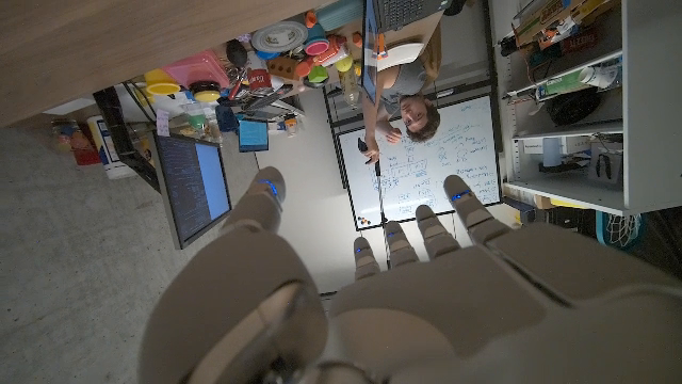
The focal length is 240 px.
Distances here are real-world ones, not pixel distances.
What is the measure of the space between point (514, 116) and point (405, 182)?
0.937 meters

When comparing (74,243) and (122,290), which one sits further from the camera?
(122,290)

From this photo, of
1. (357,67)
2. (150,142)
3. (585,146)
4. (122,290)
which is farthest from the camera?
(585,146)

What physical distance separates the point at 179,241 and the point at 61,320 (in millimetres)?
497

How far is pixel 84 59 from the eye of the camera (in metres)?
0.421

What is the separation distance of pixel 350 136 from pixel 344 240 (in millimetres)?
988

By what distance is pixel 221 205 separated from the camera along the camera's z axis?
49.42 inches

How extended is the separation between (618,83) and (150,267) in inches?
93.98

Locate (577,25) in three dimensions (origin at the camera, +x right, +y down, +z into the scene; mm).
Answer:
(1259, -880, 1267)

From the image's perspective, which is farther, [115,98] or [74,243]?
[74,243]

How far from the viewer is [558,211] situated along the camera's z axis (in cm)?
168.3

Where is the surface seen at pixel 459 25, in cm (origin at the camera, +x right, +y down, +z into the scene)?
(91.2, -127.3, 183.1)

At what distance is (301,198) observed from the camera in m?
2.398

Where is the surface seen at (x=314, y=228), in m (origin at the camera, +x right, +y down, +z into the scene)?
(-0.283, 0.237, 2.448)

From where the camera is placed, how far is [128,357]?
1.010 m

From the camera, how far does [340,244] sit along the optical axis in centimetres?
244.6

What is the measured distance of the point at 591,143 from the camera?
1378mm

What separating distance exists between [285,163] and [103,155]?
1511 mm

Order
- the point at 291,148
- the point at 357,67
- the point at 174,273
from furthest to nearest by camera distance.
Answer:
the point at 291,148
the point at 174,273
the point at 357,67

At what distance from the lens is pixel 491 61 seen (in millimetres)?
1767

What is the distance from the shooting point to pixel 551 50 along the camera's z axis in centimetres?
164.0

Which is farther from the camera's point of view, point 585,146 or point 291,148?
point 291,148

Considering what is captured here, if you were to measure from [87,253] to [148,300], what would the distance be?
12.79 inches
